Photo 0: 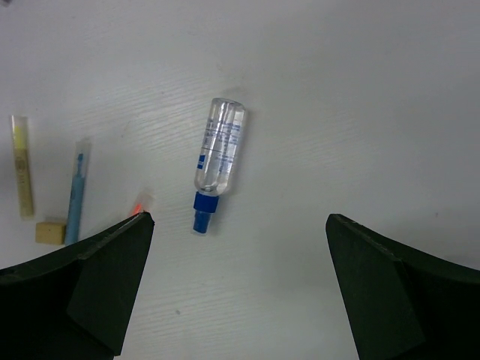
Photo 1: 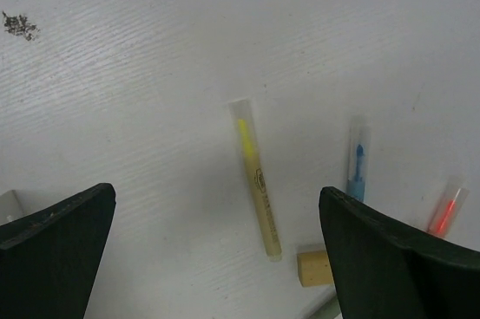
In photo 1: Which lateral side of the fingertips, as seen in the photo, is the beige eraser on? Right.
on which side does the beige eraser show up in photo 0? Left.
